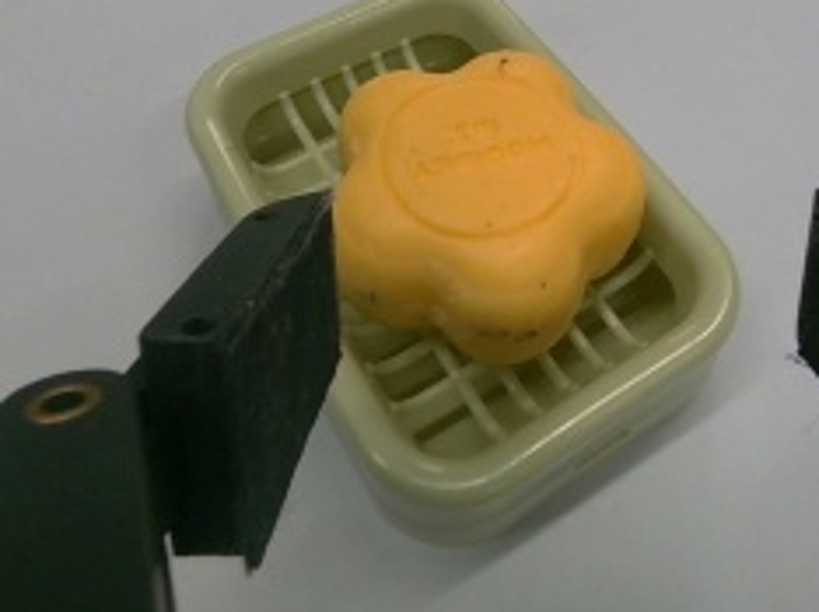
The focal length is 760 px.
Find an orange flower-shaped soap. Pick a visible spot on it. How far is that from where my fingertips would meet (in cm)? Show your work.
Where the fingertips would meet: pixel (555, 250), depth ≈ 11.4 cm
Orange flower-shaped soap: pixel (491, 201), depth ≈ 13.9 cm
Ahead = object depth − fingertip depth = 13.9 − 11.4 = 2.5 cm
Right of the fingertips ≈ -0.9 cm
Down from the fingertips ≈ -0.7 cm
Straight-line distance = √(ahead² + right² + down²) = √(2.5² + (-0.9)² + (-0.7)²) = 2.7 cm
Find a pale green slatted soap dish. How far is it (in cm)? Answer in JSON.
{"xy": [589, 424], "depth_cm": 14.0}
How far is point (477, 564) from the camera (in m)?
0.154
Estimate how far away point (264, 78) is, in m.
0.188
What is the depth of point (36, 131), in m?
0.212
